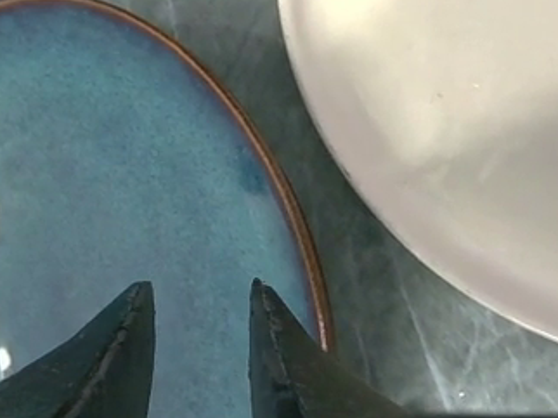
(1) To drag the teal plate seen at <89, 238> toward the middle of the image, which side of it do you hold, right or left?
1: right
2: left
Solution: 1
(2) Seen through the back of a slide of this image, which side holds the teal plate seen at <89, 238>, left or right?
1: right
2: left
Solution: 1
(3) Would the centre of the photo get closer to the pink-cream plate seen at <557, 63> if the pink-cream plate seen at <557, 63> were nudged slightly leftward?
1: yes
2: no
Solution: 1
